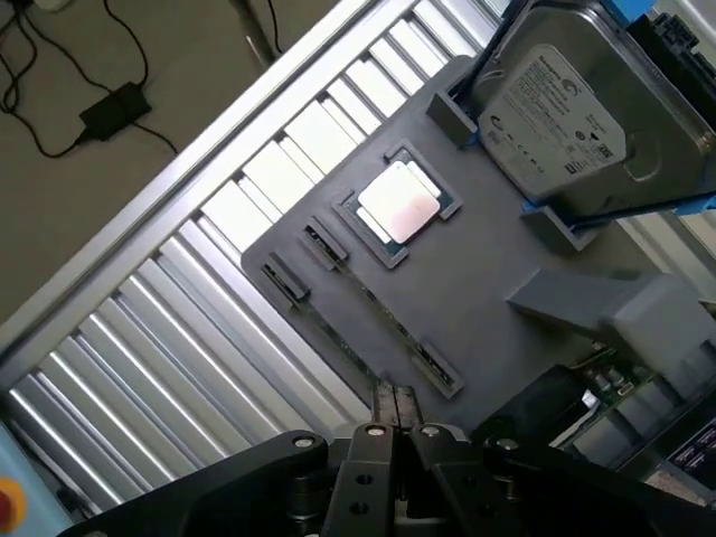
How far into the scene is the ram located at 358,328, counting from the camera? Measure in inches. 11.7 inches
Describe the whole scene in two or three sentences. A black gripper reaches in from the bottom edge toward a grey plastic fixture holding computer parts, including a processor, two thin memory sticks and a hard drive. The fixture rests on a conveyor of shiny metal rollers. Black cables lie on the floor at the upper left, and part of a red and yellow button shows at the lower left.
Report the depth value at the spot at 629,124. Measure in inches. 6.6 inches
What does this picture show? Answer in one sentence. It shows a robot-style gripper over a grey fixture of computer components sitting on a metal roller conveyor.
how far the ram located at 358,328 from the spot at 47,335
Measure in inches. 8.7 inches
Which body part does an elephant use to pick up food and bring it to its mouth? An elephant uses its trunk.
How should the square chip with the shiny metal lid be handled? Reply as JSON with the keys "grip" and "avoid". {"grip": "hold it gently by its opposite edges and lift it straight up", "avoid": "touching the contacts on the underside or pressing hard"}
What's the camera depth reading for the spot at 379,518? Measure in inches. 2.9 inches
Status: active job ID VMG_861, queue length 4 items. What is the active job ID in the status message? VMG_861
